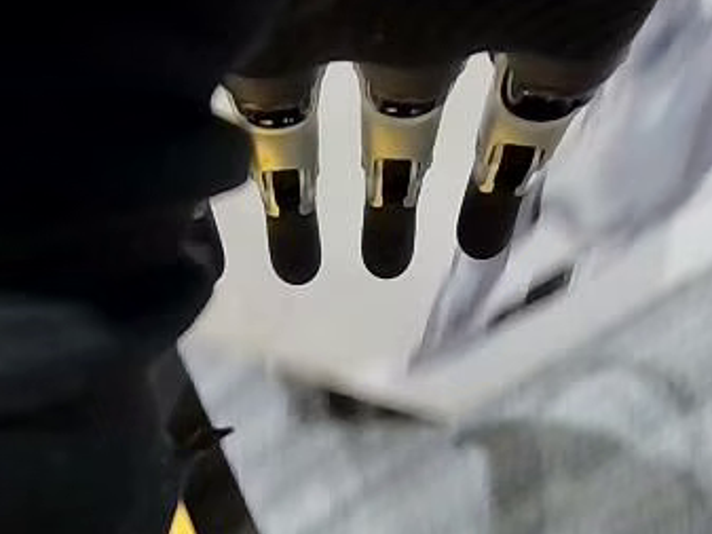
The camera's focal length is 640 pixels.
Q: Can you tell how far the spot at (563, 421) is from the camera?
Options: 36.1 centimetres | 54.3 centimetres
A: 54.3 centimetres
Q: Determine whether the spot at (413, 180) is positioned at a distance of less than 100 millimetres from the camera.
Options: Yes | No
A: No
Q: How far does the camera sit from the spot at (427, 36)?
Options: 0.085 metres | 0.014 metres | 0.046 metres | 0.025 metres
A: 0.085 metres
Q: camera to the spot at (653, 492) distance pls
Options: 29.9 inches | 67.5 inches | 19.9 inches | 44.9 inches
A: 19.9 inches
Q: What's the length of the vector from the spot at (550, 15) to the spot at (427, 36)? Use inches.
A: 0.6 inches
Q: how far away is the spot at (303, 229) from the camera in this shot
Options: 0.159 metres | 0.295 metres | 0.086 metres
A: 0.159 metres
